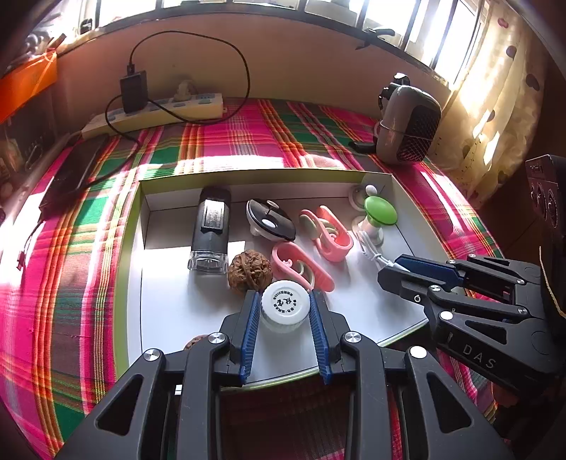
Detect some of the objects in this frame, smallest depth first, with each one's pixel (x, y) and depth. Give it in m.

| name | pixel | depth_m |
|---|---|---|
| shallow white box | [169, 304] | 0.124 |
| pink plastic clip | [284, 254] | 0.147 |
| pink plastic clip | [335, 248] | 0.157 |
| black oval gadget | [267, 214] | 0.158 |
| black power adapter | [134, 87] | 0.216 |
| gray portable speaker | [406, 131] | 0.242 |
| white power strip | [206, 106] | 0.275 |

